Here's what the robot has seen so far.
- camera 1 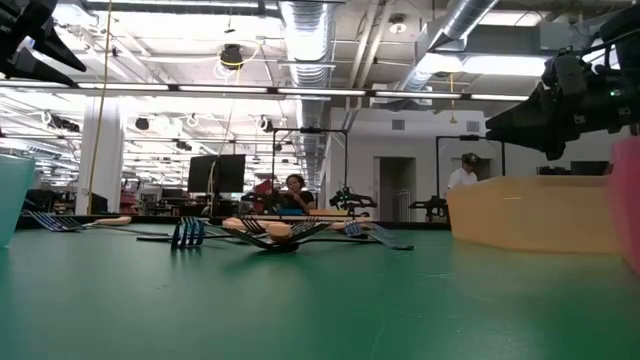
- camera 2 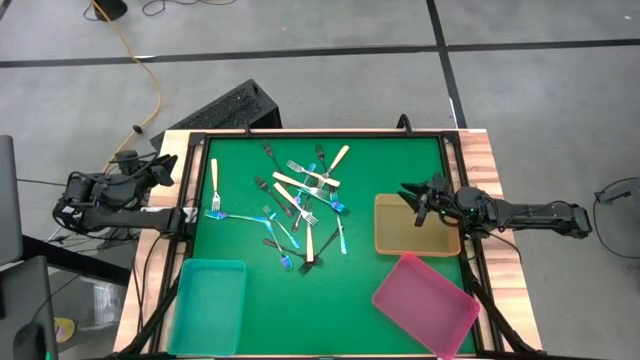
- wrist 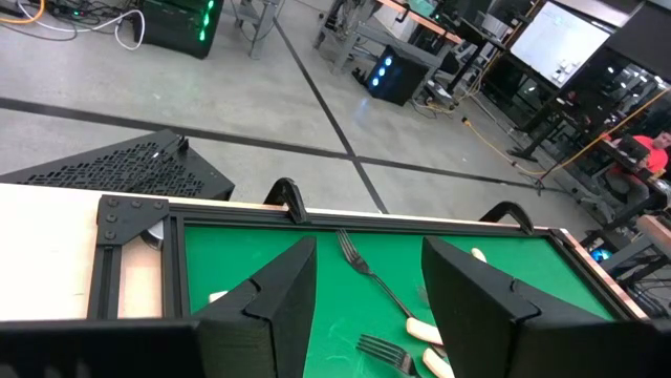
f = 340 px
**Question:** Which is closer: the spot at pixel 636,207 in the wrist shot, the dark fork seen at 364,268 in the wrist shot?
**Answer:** The dark fork seen at 364,268 in the wrist shot.

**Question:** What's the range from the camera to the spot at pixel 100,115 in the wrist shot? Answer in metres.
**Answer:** 1.51 metres.

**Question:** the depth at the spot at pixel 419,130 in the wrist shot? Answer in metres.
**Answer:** 3.18 metres.

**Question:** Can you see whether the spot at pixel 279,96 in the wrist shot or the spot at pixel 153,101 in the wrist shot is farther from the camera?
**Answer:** The spot at pixel 279,96 in the wrist shot.

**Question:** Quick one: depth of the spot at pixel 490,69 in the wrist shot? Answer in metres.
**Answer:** 5.25 metres.

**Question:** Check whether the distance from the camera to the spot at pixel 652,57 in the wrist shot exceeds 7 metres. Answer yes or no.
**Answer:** No.

